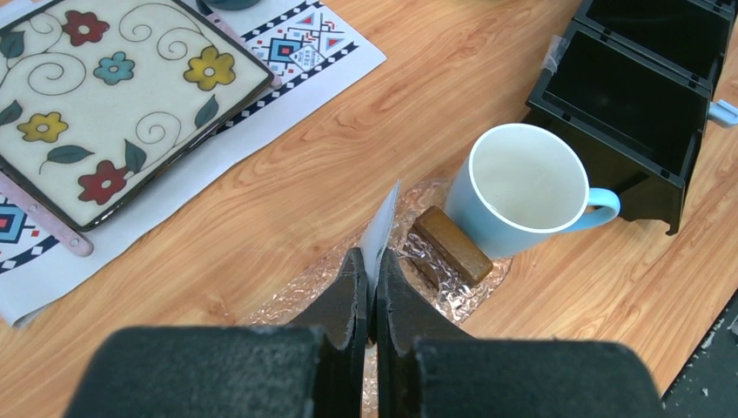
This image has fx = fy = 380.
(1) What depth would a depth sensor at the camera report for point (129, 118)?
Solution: 333 mm
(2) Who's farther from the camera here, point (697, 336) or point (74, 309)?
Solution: point (697, 336)
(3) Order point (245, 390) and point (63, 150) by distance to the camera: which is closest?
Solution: point (245, 390)
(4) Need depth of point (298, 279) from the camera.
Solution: 311 mm
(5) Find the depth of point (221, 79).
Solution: 359 mm
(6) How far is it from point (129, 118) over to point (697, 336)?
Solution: 545 mm
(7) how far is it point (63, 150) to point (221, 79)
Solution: 145 mm
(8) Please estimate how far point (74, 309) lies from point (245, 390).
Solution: 339 mm
